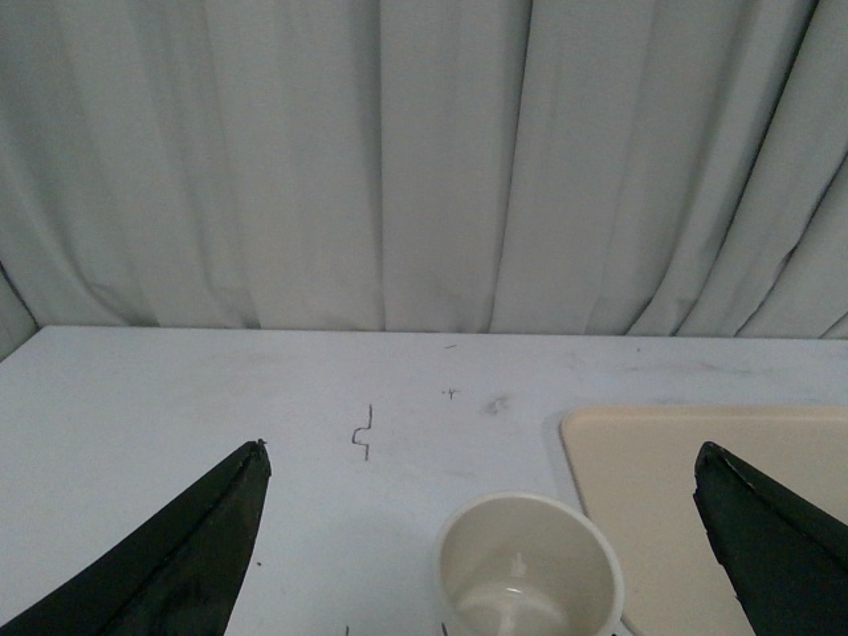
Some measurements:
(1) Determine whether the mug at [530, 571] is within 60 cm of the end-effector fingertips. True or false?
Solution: true
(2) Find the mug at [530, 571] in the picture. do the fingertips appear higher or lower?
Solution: higher
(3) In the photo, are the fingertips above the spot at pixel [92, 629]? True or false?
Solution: true
